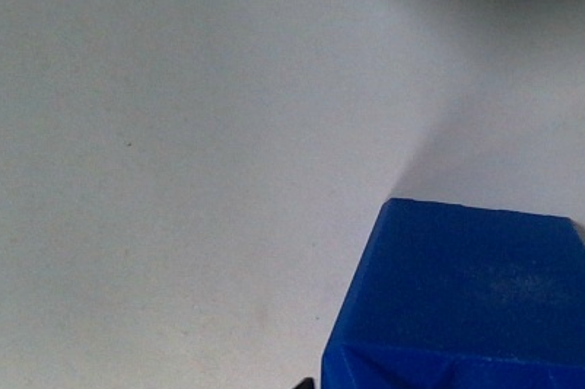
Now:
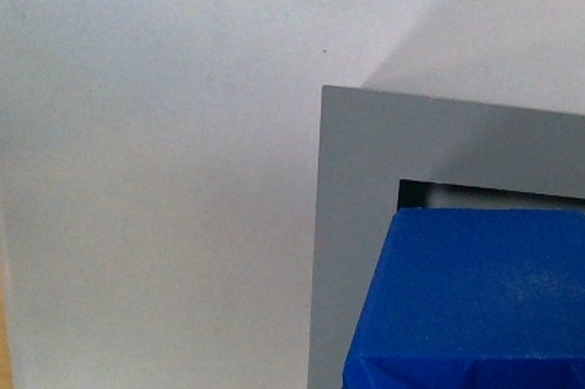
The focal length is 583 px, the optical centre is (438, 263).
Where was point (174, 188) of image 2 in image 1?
out of view
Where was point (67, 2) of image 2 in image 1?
out of view
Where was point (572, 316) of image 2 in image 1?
on the gripper
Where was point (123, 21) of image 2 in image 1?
out of view
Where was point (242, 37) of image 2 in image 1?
out of view
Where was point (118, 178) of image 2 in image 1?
out of view
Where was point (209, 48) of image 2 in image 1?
out of view
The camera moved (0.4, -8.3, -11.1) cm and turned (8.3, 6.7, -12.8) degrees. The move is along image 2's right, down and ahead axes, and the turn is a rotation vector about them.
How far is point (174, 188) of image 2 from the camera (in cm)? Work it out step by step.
Match in image 1: out of view, so can't triangulate
Estimated depth: about 21.9 cm
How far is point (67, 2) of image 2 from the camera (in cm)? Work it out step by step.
Match in image 1: out of view, so can't triangulate
Estimated depth: about 20.2 cm
